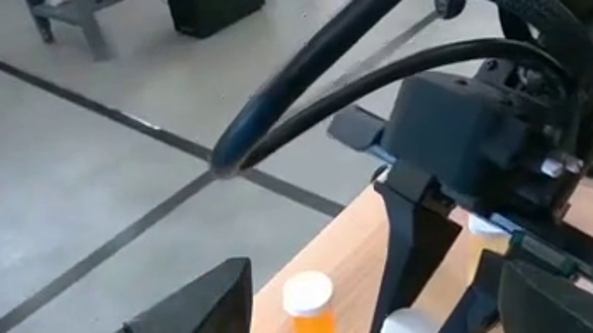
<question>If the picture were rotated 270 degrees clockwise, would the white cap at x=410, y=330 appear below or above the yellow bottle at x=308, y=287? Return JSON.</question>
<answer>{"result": "above"}</answer>
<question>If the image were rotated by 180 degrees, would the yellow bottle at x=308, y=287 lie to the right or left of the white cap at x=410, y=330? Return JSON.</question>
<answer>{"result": "right"}</answer>
